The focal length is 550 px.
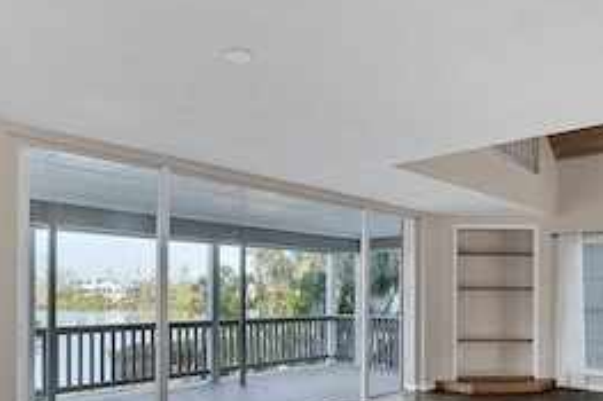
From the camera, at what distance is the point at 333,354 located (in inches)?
367

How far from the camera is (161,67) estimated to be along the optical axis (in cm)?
293

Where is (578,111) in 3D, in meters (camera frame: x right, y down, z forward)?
(1.74, -0.53, 3.38)

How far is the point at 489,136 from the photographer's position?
3.96 m

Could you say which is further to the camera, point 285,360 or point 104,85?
point 285,360

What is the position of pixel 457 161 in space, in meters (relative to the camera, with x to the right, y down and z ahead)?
(1.59, -0.35, 5.47)

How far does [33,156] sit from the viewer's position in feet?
15.5

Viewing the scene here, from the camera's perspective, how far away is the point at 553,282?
23.4 ft

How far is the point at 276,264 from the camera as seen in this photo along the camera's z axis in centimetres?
859

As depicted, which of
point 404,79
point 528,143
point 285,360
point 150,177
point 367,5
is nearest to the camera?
point 367,5

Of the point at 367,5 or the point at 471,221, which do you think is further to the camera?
the point at 471,221

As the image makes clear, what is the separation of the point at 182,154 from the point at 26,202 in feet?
3.77

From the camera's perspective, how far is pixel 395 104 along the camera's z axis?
3369 mm

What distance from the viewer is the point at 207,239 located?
7878 millimetres

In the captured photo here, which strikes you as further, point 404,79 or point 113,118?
point 113,118

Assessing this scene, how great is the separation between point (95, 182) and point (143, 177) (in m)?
0.64

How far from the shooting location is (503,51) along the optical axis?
2635 mm

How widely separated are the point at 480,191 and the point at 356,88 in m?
3.20

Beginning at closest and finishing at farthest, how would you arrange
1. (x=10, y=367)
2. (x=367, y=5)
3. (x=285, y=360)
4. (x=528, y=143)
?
(x=367, y=5) → (x=10, y=367) → (x=528, y=143) → (x=285, y=360)

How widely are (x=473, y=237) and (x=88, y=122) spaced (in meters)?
5.54

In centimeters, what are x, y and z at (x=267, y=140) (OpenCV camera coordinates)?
(-21, -38, 412)

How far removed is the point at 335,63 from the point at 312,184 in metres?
2.93

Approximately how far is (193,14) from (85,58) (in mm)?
743
